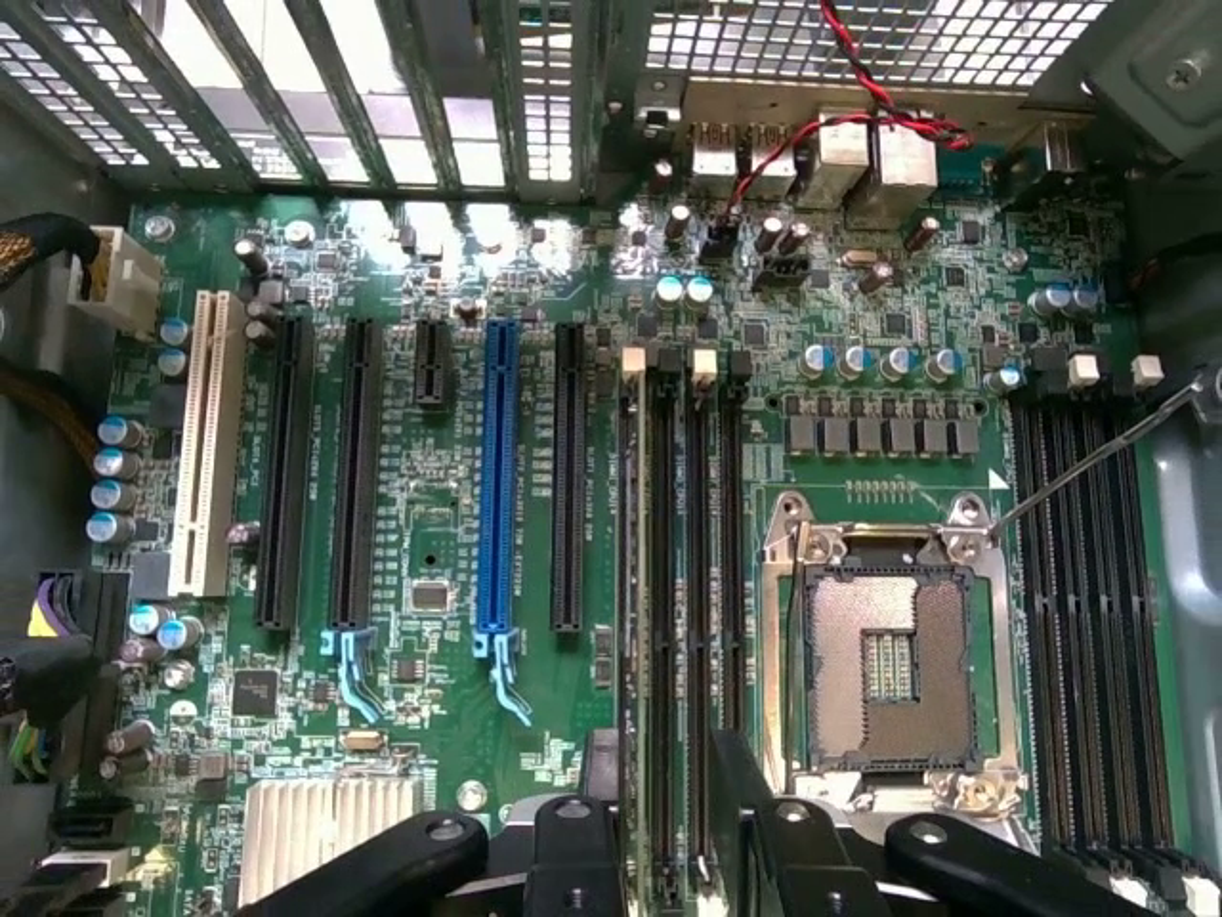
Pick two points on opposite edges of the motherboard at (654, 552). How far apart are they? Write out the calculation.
True size ≈ 31.8 cm
Edges: (95, 559), (1155, 547)
Size in the image = sqrt((1155 - 95)^2 + (559 - 547)^2) = 1060 px
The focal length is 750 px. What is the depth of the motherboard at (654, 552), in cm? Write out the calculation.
Distance = focal length * true size / size in the image = 750 * 31.8 / 1060 = 22.5 cm
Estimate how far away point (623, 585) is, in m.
0.221
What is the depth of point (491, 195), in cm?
23.4
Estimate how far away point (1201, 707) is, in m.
0.220
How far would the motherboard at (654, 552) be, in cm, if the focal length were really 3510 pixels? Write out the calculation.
Distance = focal length * true size / size in the image = 3510 * 31.8 / 1060 = 105.3 cm
